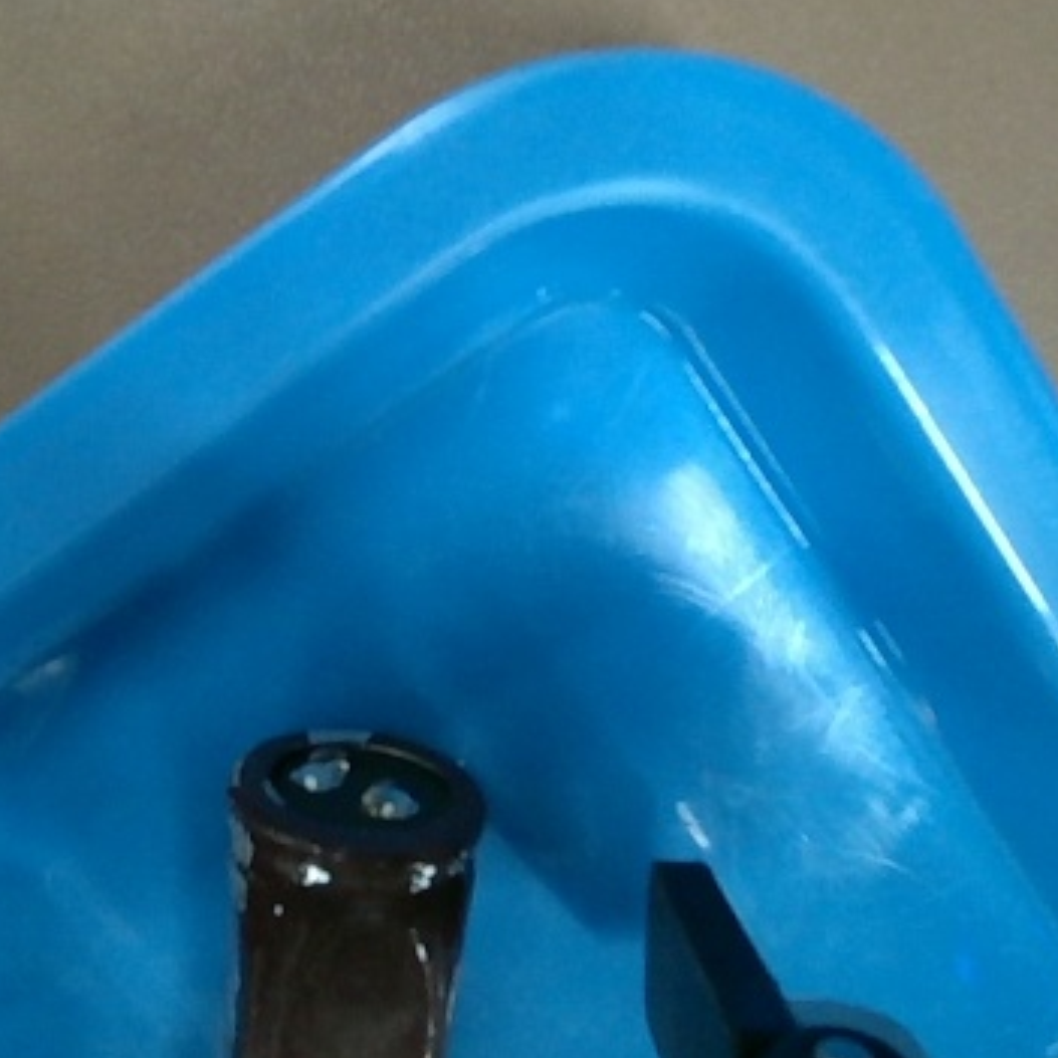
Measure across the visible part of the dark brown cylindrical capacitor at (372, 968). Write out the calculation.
Physical span ≈ 2.3 cm
Edges: (240, 959), (453, 974)
Apparent span = √((453 - 240)² + (974 - 959)²) = 214 px
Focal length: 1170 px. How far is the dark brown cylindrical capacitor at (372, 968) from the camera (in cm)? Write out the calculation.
Depth = focal length · physical span / apparent span = 1170 · 2.3 / 214 = 12.6 cm
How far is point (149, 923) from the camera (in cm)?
15.4
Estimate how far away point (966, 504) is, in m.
0.112
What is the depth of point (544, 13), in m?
0.131
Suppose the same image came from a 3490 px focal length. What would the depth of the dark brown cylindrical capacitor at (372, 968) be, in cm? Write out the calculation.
Depth = focal length · physical span / apparent span = 3490 · 2.3 / 214 = 37.5 cm
